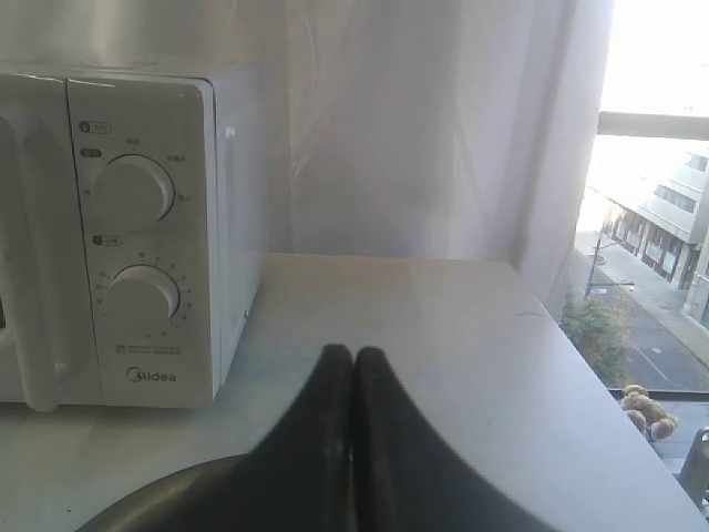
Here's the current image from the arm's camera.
The depth of the spot at pixel column 439, row 370 is 0.507m.
The depth of the spot at pixel column 346, row 195 is 0.777m.
The depth of the spot at pixel column 533, row 382 is 0.495m.
The depth of the spot at pixel column 433, row 470 is 0.073m.
The depth of the spot at pixel column 363, row 300 is 0.654m.
